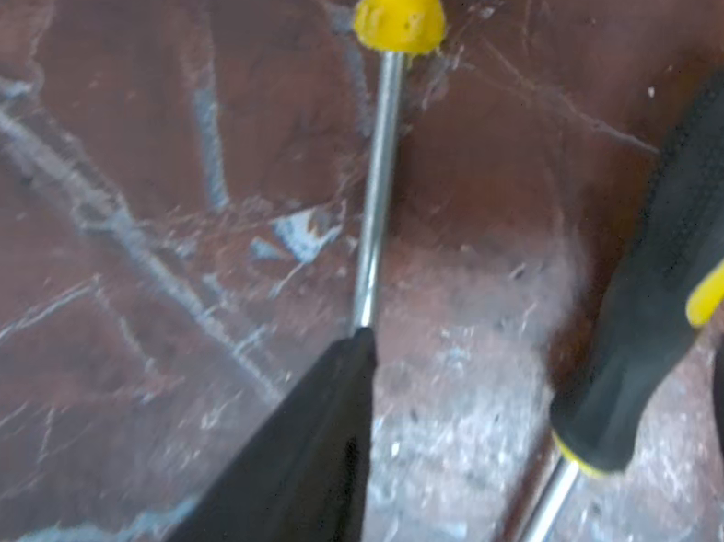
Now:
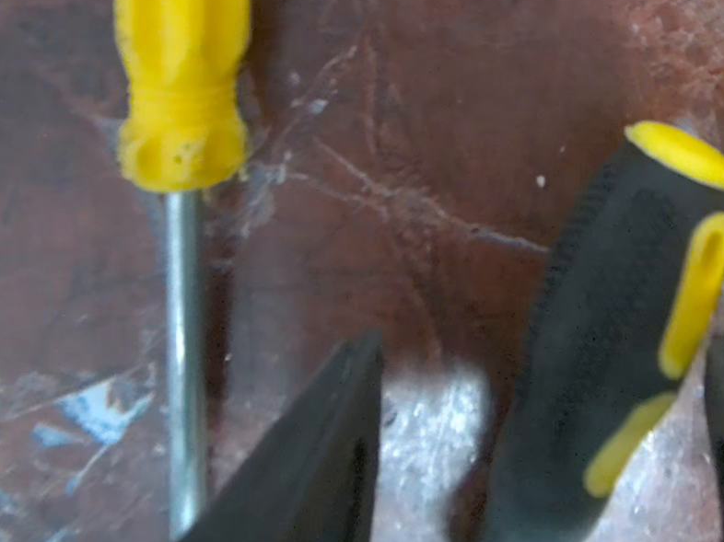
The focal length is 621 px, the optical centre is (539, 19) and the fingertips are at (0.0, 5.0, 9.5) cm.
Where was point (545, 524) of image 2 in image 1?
[652, 340]
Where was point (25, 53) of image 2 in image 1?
out of view
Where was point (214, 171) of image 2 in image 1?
[424, 41]
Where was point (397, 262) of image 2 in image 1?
[535, 144]
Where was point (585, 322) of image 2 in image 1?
[701, 178]
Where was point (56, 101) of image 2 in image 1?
out of view
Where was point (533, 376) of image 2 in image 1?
[651, 225]
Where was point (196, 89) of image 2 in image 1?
out of view
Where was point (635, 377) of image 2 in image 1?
out of view
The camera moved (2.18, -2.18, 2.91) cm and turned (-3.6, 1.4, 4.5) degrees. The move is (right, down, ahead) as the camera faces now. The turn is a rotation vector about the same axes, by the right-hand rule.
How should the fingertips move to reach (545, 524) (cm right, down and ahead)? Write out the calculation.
Same point in image 1: (652, 340)
Lens distortion: small
With the camera's turn undone = (652, 340) rotated by (3.6, -1.4, -4.5) degrees = (656, 282)
Disparity in y = 282 − 524 = -242 px
Pixels from centre = 282 − 19 = 263 px
Depth = (focal length × move down − pixels from centre × move ahead) / disparity = (621 × (-2.18) − 263 × 2.91) / (-242) = (-1353.78 − 765.33) / (-242) = -2119.11 / (-242) = 8.8 cm
Right of the camera ≈ 0.1 cm
Down from the camera ≈ 6.7 cm
Offset = (right, down, depth) − fingertips = (0.1, 6.7, 8.8) − (0.0, 5.0, 9.5) = (0.1, 1.7, -0.7) cm
Between the fingers? maybe
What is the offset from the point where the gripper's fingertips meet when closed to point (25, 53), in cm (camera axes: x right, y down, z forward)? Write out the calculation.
Same point in image 1: out of view, so can't triangulate
Depth by eye ≈ 9.5 cm
Right of the camera = (x − centre x) × depth / focal length = (25 − 539) × 9.5 / 621 = -7.9 cm
Down from the camera = (y − centre y) × depth / focal length = (53 − 19) × 9.5 / 621 = 0.5 cm
Offset = (right, down, depth) − fingertips = (-7.9, 0.5, 9.5) − (0.0, 5.0, 9.5) = (-7.9, -4.5, 0.0) cm
Between the fingers? no
